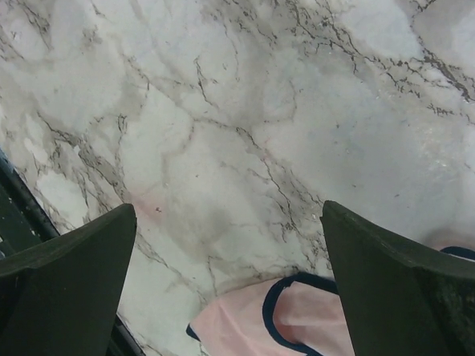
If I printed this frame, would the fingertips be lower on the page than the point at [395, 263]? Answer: no
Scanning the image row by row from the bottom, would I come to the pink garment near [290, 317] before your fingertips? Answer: yes
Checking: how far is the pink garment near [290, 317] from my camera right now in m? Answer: 0.21
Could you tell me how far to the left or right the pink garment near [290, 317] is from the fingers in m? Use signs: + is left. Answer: -0.04
